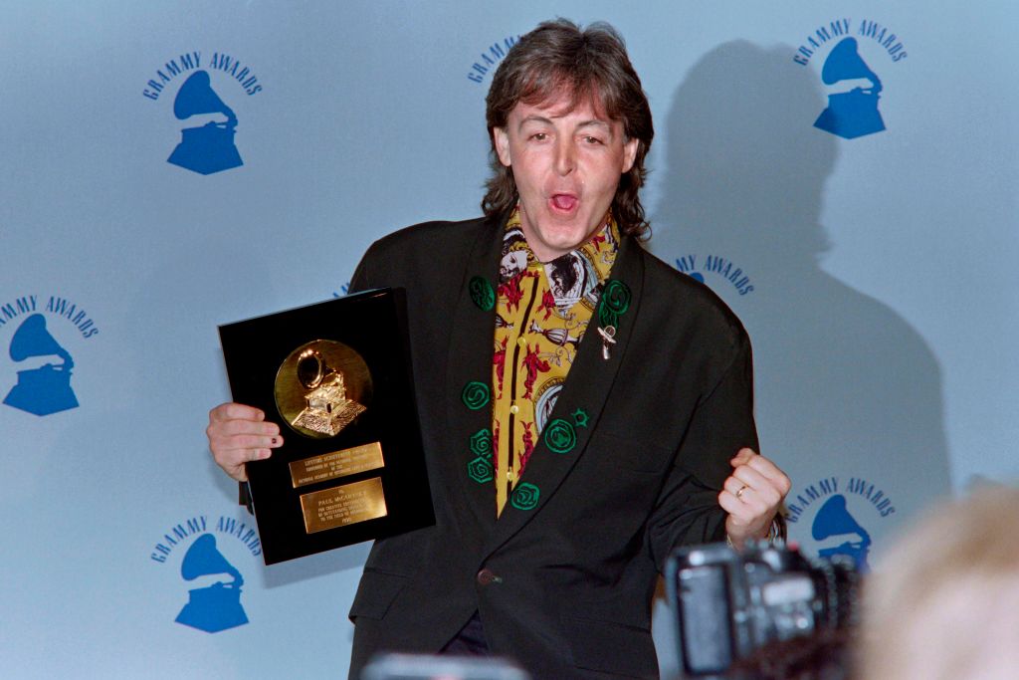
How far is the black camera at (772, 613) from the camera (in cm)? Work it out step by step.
Edges: (667, 589), (859, 589)
True size ≈ 18.6 cm
Size in the image = 859 - 667 = 192 px
Focal length ≈ 4760 px
Distance from the camera = focal length · true size / size in the image = 4760 · 18.6 / 192 = 461.1 cm
